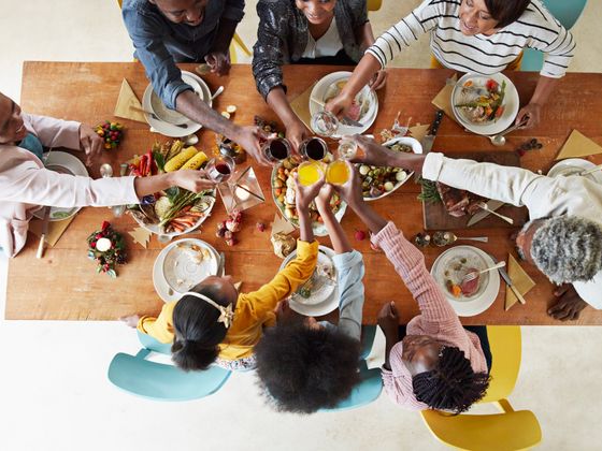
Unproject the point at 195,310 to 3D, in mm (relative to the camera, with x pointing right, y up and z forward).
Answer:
(-384, -310, 1594)

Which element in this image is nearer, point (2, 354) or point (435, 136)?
point (435, 136)

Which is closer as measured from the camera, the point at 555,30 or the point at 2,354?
the point at 555,30

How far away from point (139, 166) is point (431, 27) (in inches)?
58.5

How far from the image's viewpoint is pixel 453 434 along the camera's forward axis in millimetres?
1835

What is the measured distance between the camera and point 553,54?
192cm

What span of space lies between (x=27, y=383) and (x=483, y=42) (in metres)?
3.53

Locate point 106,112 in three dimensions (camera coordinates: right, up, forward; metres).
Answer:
(-0.93, 0.54, 2.11)

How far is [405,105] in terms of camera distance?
2.05 metres

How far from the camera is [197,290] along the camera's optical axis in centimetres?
168

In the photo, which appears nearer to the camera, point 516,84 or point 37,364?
point 516,84

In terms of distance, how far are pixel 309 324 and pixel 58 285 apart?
1.18 m

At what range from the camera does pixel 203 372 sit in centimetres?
202

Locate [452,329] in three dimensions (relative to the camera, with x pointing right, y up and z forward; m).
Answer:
(0.60, -0.41, 1.73)

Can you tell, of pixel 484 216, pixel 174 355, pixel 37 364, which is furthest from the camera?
pixel 37 364

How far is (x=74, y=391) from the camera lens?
305 centimetres

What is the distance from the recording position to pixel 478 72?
6.76 feet

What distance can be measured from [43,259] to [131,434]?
5.26 ft

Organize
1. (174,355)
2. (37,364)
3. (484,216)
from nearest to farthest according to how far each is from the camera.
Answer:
(174,355) → (484,216) → (37,364)

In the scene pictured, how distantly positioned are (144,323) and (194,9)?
1.33 meters

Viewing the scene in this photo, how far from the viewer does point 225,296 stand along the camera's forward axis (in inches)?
66.1

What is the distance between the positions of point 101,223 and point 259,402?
166 cm

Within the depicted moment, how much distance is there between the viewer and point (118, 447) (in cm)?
298
